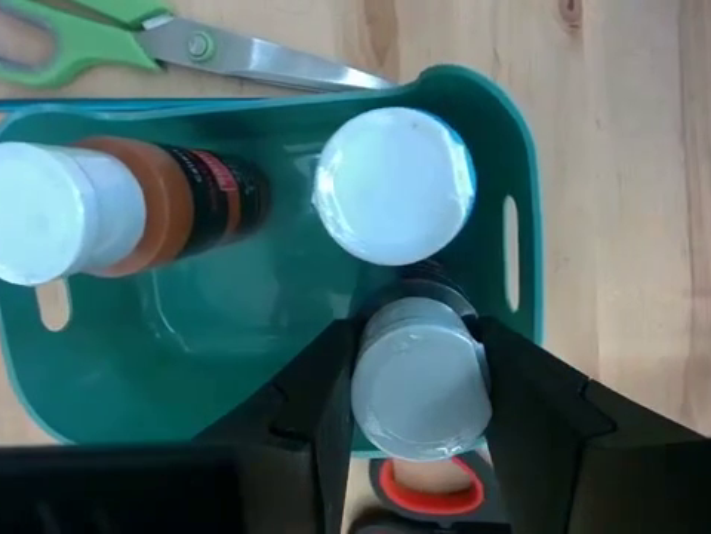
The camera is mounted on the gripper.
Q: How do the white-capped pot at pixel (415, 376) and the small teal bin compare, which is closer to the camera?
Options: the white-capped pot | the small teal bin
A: the white-capped pot
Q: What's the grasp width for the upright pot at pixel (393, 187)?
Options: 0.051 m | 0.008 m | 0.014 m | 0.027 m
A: 0.027 m
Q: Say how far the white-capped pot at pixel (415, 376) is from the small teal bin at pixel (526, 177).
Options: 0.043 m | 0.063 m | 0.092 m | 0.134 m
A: 0.063 m
